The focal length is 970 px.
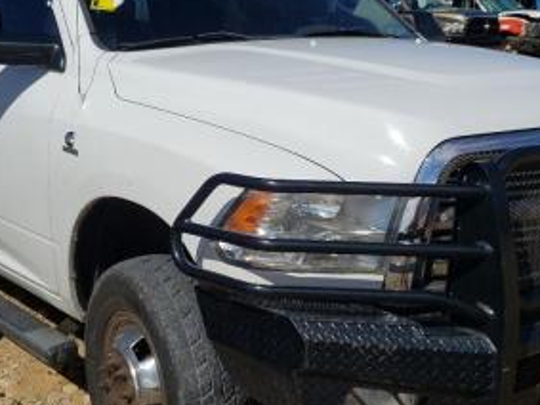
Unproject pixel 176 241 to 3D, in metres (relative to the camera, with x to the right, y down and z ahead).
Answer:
(-0.25, 0.10, 2.59)

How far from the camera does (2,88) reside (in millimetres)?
3695

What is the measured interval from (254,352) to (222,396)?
346mm

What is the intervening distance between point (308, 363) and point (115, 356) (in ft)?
2.99

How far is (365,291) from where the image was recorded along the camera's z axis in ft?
7.76

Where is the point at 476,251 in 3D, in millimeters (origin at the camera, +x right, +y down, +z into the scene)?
(487, 114, 2303)

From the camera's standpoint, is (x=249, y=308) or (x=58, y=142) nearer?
(x=249, y=308)

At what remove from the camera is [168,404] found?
2.84m

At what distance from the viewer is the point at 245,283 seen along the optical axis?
8.08ft

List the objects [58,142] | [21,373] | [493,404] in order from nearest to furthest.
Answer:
[493,404] < [58,142] < [21,373]

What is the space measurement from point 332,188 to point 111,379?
3.91 feet

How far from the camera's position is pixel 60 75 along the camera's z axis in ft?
11.3

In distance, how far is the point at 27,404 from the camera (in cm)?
387

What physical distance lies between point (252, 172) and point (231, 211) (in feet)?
0.44

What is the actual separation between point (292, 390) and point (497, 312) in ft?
1.82

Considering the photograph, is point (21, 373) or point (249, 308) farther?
point (21, 373)

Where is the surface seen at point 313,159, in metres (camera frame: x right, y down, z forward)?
(0.11, -0.11, 2.54)

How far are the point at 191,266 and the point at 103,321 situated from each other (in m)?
0.67

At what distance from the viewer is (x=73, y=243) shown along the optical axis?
3348mm

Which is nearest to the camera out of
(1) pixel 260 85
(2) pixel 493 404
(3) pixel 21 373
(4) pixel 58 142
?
(2) pixel 493 404

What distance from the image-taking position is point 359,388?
247 cm

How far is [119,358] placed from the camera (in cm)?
308

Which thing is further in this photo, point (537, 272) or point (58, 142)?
point (58, 142)
